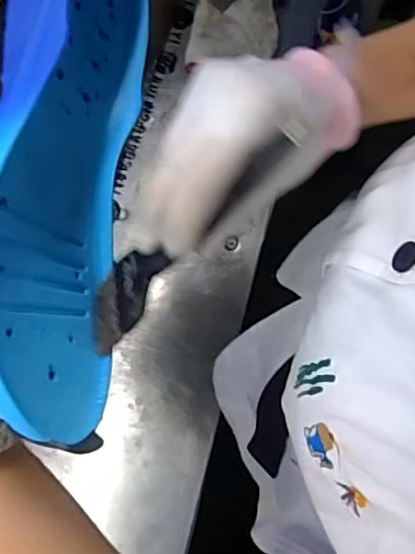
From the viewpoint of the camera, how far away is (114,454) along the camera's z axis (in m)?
0.619

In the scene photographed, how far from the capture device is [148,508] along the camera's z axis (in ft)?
1.994

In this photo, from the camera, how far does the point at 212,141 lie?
24.6cm

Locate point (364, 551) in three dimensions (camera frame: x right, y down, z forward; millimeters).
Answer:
(71, 121, 262)

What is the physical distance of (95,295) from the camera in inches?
12.03

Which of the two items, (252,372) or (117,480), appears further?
(117,480)

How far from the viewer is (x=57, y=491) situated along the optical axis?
290 millimetres

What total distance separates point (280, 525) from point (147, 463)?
228mm

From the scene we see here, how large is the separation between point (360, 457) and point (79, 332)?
14.9cm

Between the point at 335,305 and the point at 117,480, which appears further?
the point at 117,480

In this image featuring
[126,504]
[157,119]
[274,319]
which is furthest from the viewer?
[157,119]

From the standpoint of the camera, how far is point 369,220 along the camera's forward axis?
0.301 m

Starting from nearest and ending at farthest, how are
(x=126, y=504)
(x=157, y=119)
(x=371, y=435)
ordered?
(x=371, y=435), (x=126, y=504), (x=157, y=119)

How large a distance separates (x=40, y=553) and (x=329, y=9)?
64.5cm

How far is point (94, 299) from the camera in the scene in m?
0.305

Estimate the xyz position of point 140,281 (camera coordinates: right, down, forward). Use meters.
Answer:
(-0.035, 0.001, 0.290)

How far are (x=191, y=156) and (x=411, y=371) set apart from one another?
0.443 ft

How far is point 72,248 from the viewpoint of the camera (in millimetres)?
298

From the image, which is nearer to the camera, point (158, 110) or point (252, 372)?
point (252, 372)

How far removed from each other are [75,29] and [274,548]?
1.258 feet

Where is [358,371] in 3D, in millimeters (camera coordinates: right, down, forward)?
(70, 42, 258)

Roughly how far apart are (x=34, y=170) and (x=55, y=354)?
91mm

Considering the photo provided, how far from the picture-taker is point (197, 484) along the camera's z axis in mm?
610
